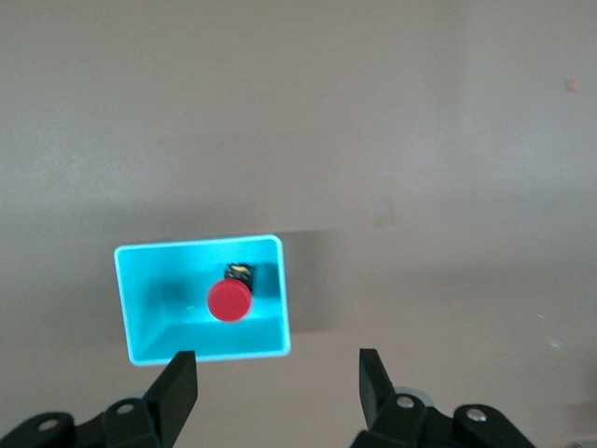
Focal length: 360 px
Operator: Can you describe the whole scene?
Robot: A bright blue open box sits on a plain greyish surface, holding an item with a round red top and a black part. Two black gripper fingers reach in from the bottom edge, and the rest of the surface is mostly empty.
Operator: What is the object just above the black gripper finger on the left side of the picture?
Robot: It is an open, rectangular, bright blue box with a red round-topped item inside.
Operator: For the spot at pixel (580, 298) and the blue box at (141, 299), which is farther from the camera?
Robot: spot at pixel (580, 298)
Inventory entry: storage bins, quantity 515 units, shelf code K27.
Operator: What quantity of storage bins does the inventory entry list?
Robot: The entry lists 515 units.
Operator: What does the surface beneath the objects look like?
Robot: It is a smooth, slightly shiny, grey-beige surface with a few faint marks.
Operator: Tell me the distance from the viewpoint to the spot at pixel (27, 339). (in inches) Just the number.
Robot: 15.2
Operator: What is the distance between the camera and the spot at pixel (534, 175) (inches)? Just the number.
Robot: 14.7
